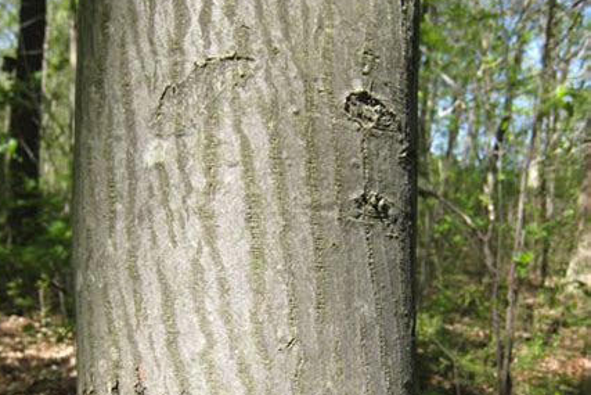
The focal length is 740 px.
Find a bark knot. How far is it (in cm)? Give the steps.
Location: (370, 112)
Endpoints: (346, 97), (397, 128)
Apparent span = √((397 − 346)² + (128 − 97)²) = 60 px
Physical span ≈ 3.7 cm
Distance = focal length × physical span ÷ apparent span = 740 × 3.7 ÷ 60 = 45.6 cm
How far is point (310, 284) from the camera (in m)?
0.45
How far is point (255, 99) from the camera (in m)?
0.43
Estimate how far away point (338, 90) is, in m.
0.45
